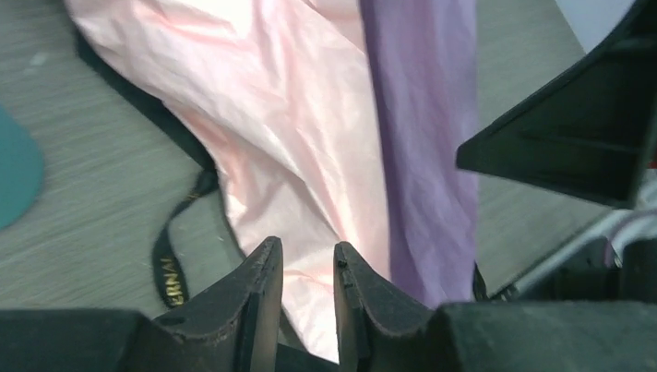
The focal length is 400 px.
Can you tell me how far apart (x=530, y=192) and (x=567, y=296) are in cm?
12.7

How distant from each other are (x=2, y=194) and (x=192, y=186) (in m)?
0.134

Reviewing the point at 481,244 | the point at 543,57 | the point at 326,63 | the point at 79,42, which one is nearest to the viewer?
the point at 326,63

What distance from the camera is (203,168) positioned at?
353 mm

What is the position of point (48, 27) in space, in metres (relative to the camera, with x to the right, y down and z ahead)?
(-0.244, -0.138, 0.338)

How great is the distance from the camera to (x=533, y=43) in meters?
0.571

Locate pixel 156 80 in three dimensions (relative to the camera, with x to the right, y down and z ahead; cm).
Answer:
(-13.2, -8.1, 30.3)

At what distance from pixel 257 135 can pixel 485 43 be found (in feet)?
1.238

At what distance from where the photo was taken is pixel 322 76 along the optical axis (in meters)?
0.320

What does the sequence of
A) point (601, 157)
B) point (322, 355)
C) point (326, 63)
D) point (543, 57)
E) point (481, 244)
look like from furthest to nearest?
point (543, 57)
point (481, 244)
point (326, 63)
point (322, 355)
point (601, 157)

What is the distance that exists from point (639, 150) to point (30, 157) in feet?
1.168

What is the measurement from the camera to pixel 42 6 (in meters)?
0.342

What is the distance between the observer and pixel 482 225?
44.8 cm

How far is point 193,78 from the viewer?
0.973 ft

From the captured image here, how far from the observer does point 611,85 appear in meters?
0.164

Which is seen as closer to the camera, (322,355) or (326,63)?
(322,355)

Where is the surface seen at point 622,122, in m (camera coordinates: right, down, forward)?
(0.118, -0.025, 0.165)

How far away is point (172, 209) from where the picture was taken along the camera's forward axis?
0.334 m

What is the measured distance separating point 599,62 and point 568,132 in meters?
0.030

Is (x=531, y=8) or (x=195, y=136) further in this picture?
(x=531, y=8)

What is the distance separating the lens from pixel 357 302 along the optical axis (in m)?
0.086

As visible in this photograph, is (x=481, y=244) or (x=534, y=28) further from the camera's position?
(x=534, y=28)

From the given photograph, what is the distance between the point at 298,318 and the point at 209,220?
0.116 meters
